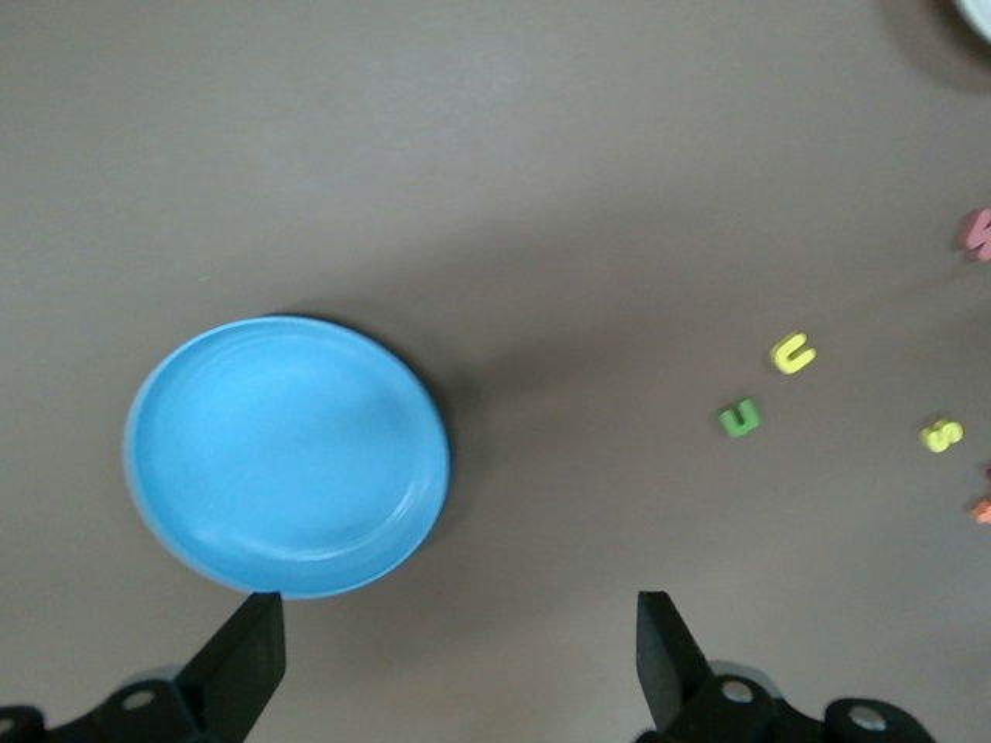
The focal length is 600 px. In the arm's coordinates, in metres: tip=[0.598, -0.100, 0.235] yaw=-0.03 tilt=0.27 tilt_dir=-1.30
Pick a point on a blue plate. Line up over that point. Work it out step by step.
Blue plate: at (287, 460)
Where the gripper would land: (453, 348)
Error right in the image ≈ -0.115 m
Error up in the image ≈ -0.070 m
Image right, in the arm's axes = (cos(yaw), sin(yaw)) = (cos(-0.03), sin(-0.03)) = (1.000, -0.030)
Image up, in the arm's axes = (-sin(yaw), cos(yaw)) = (0.030, 1.000)
Move = error right · image right + error up · image up = -0.115 · (1.000, -0.030) + (-0.070) · (0.030, 1.000) = (-0.117, -0.067) m
Target = tip + move = (0.598, -0.100) + (-0.117, -0.067) = (0.481, -0.167) m
Distance to move = √((-0.117)² + (-0.067)²) = 0.135 m
Already lined up (within 0.02 m)? 0.135 ≥ 0.02, so no
